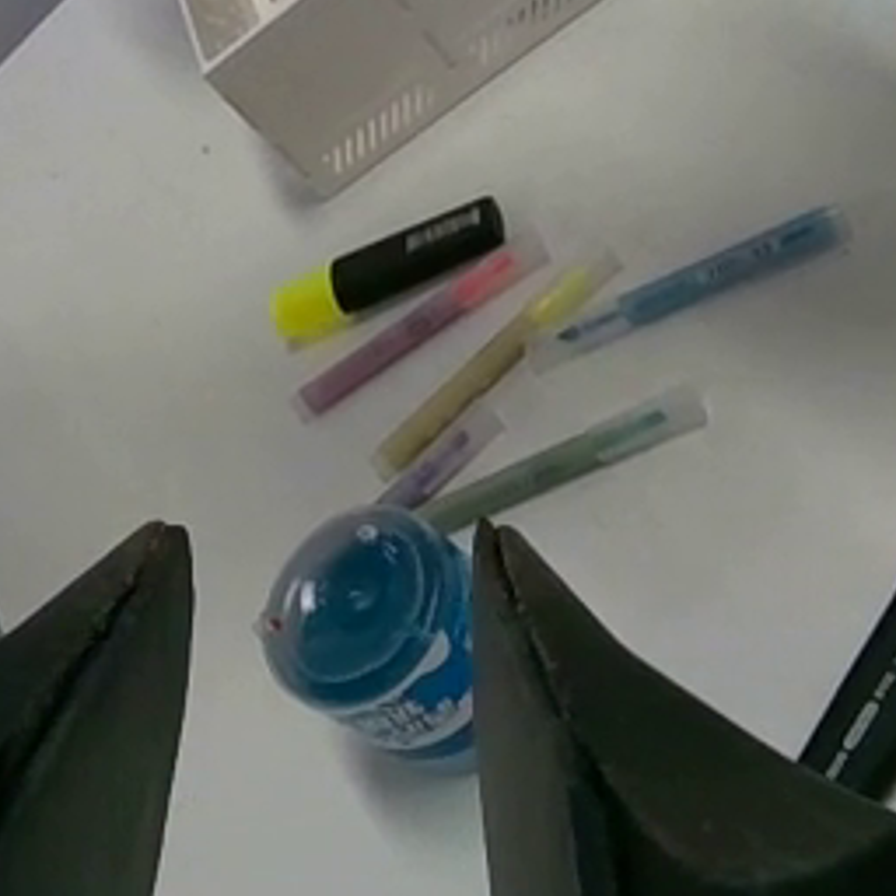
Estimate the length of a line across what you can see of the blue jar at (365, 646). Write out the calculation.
Real size ~ 6.8 cm
Edges: (365, 509), (365, 740)
Size in pixels = 740 - 509 = 231 px
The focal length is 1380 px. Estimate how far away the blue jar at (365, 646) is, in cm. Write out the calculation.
Depth = focal length * real size / size in pixels = 1380 * 6.8 / 231 = 40.6 cm
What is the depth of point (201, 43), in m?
0.584
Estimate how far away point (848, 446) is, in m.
0.418
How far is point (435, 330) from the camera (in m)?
0.541
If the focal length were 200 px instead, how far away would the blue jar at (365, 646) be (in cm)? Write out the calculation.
Depth = focal length * real size / size in pixels = 200 * 6.8 / 231 = 5.9 cm
